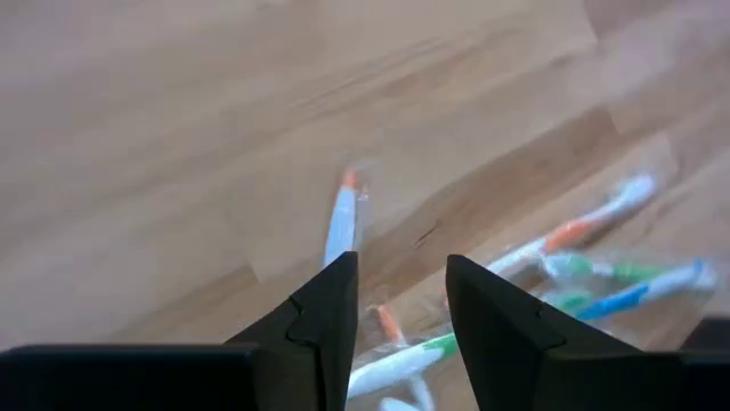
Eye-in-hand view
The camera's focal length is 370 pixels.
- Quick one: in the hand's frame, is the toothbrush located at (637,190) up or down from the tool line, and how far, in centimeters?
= down 2.7
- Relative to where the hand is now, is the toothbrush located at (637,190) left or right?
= right
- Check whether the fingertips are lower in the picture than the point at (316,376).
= no
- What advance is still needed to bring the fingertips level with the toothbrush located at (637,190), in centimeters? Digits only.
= 17.2
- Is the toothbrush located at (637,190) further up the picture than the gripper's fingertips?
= yes
